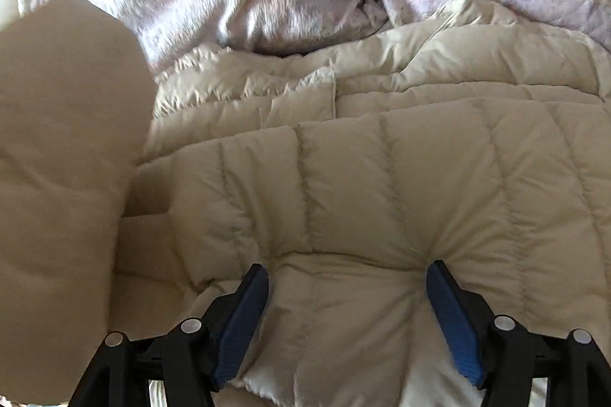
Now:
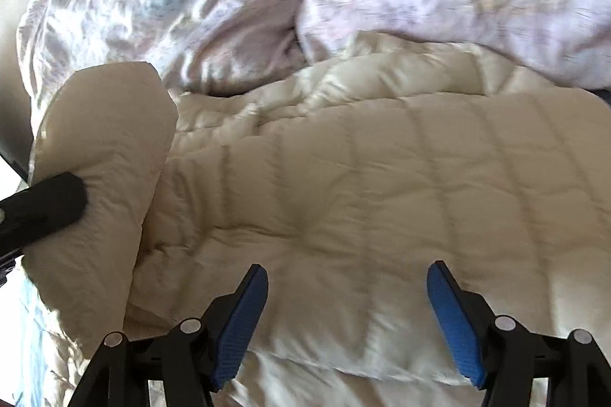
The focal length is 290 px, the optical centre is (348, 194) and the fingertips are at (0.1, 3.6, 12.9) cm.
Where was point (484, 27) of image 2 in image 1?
[598, 19]
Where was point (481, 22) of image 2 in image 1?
[596, 13]
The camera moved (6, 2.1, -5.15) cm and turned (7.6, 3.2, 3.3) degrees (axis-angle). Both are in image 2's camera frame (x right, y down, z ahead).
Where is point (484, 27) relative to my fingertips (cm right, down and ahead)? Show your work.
Match in image 1: (598, 19)
Lens distortion: too large to triangulate
Estimated depth ≈ 21.4 cm
Right of the camera ≈ 12.6 cm
Down from the camera ≈ -15.4 cm
From the fingertips = (right, down, depth) - fingertips = (12.6, -15.4, 21.4) - (0.1, 3.6, 12.9) = (12.5, -19.0, 8.5) cm
Between the fingers? no
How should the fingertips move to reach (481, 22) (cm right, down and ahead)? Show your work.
Match in image 1: (596, 13)
Lens distortion: too large to triangulate
Estimated depth ≈ 21.1 cm
Right of the camera ≈ 12.2 cm
Down from the camera ≈ -15.7 cm
From the fingertips = (right, down, depth) - fingertips = (12.2, -15.7, 21.1) - (0.1, 3.6, 12.9) = (12.1, -19.3, 8.2) cm
Between the fingers? no
